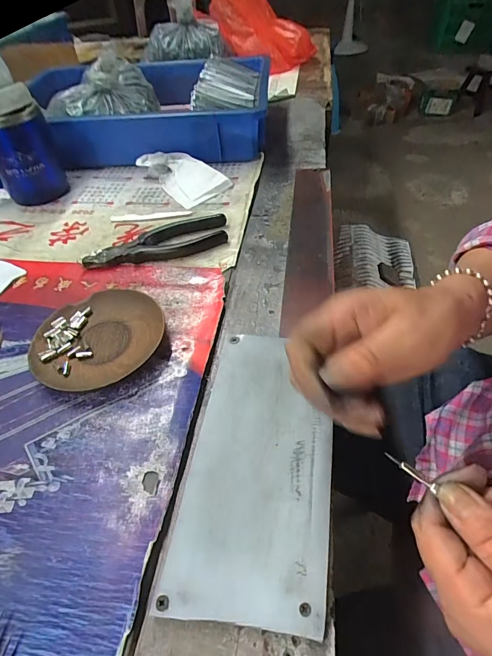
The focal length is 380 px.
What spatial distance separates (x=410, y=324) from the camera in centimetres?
21.7

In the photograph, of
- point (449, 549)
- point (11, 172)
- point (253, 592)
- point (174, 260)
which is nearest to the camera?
point (449, 549)

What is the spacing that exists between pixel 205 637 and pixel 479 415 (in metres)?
0.29

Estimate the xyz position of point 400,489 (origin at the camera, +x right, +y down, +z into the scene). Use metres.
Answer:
(0.184, 0.192, 0.451)

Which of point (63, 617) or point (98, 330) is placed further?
point (98, 330)

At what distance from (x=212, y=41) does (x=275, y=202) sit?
548 millimetres

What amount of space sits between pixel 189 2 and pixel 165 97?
0.18 m

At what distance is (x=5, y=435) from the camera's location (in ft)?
0.96

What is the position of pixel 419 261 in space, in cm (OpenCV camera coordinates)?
(62.7, -24.2, 136.7)

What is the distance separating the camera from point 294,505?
23.7 centimetres

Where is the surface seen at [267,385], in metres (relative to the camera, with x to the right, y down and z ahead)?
(0.017, 0.045, 0.295)

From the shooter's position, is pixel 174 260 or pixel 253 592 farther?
pixel 174 260

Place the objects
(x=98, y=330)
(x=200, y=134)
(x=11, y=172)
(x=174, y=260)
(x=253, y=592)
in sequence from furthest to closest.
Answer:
(x=200, y=134)
(x=11, y=172)
(x=174, y=260)
(x=98, y=330)
(x=253, y=592)

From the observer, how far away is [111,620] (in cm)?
20.8

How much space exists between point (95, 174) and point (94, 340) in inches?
13.60

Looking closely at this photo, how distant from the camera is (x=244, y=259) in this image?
0.41m

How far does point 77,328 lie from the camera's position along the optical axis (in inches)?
13.81

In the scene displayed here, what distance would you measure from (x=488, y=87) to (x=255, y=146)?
235.6 centimetres

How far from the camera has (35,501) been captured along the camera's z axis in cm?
25.7

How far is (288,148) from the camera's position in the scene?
597 mm

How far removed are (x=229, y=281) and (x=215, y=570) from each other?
0.26 m

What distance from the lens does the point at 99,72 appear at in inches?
22.22

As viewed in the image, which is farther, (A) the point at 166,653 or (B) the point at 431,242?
(B) the point at 431,242
